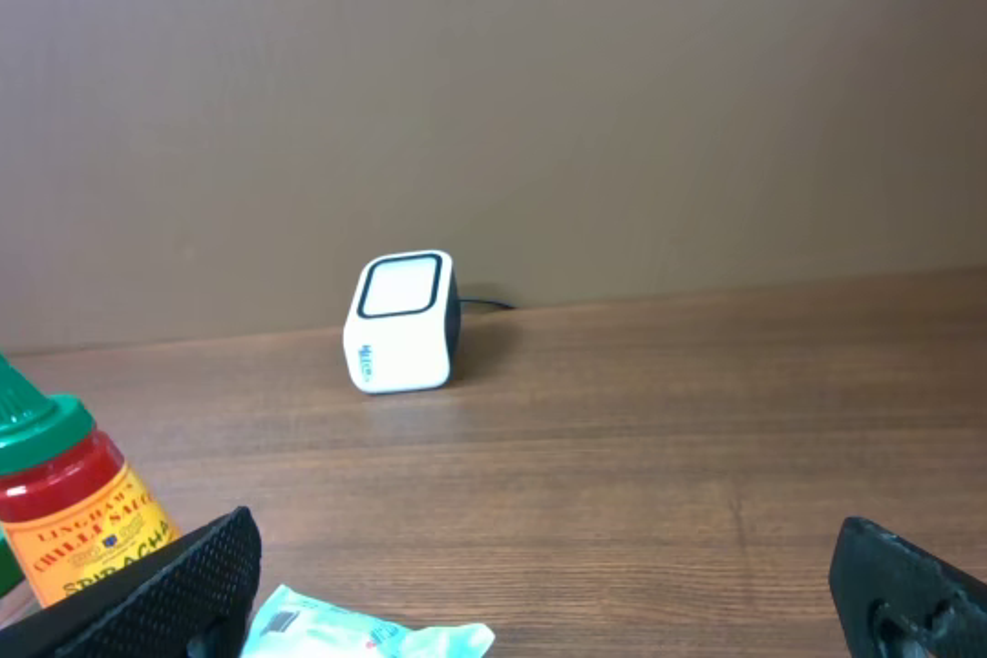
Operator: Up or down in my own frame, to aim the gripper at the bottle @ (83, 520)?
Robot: down
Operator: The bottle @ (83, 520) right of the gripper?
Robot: Nope
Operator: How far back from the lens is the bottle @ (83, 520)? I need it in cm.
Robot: 23
